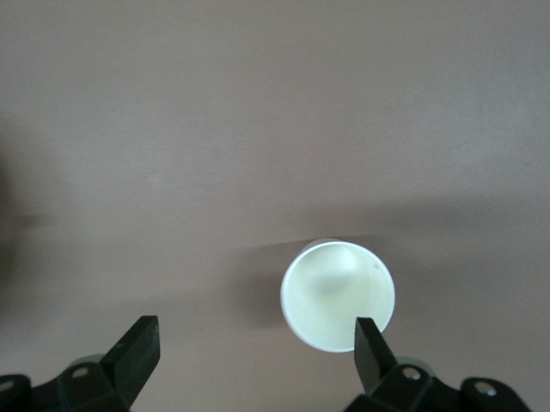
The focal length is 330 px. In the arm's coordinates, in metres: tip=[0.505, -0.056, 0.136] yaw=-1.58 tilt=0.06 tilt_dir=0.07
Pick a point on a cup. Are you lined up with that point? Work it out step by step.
Cup: pixel (337, 283)
Where the gripper would land: (267, 272)
Gap right in the picture ≈ 0.063 m
Gap up in the picture ≈ -0.011 m
Picture right, in the arm's axes = (cos(yaw), sin(yaw)) = (cos(-1.58), sin(-1.58)) = (-0.009, -1.000)
Picture up, in the arm's axes = (-sin(yaw), cos(yaw)) = (1.000, -0.009)
Move = gap right × picture right + gap up × picture up = 0.063 × (-0.009, -1.000) + (-0.011) × (1.000, -0.009) = (-0.012, -0.063) m
Target = tip + move = (0.505, -0.056) + (-0.012, -0.063) = (0.493, -0.119) m
Length of the move = √((-0.012)² + (-0.063)²) = 0.064 m
Lined up (within 0.02 m)? 0.064 ≥ 0.02, so no
